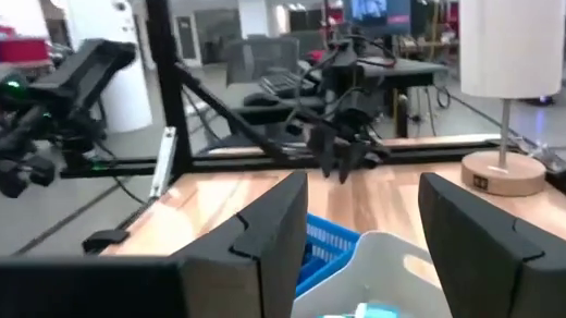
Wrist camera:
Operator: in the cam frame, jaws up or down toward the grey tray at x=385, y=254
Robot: down
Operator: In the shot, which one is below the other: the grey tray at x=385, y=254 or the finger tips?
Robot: the grey tray at x=385, y=254
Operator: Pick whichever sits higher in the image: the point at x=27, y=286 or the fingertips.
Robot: the fingertips
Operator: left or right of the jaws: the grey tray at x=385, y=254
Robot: right
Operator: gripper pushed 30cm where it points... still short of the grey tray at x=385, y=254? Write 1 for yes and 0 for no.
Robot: 0
